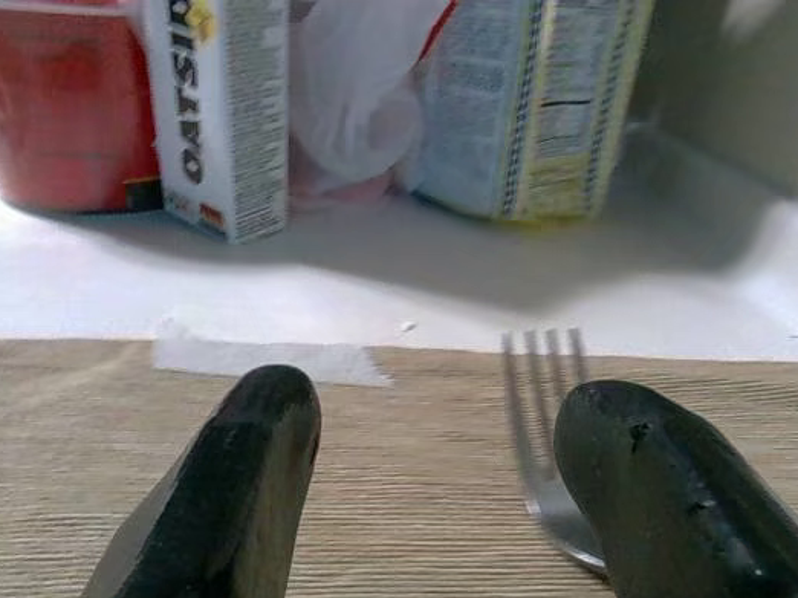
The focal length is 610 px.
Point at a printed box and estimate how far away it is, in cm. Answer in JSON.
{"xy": [532, 100], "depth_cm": 26.3}
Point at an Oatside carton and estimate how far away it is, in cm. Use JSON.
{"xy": [219, 107], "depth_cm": 22.5}
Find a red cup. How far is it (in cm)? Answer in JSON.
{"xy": [51, 100], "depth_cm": 24.4}
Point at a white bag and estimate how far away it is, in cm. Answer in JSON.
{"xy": [366, 92], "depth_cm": 25.7}
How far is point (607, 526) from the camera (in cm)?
9.0
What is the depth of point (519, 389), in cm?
17.7
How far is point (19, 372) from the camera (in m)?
0.165
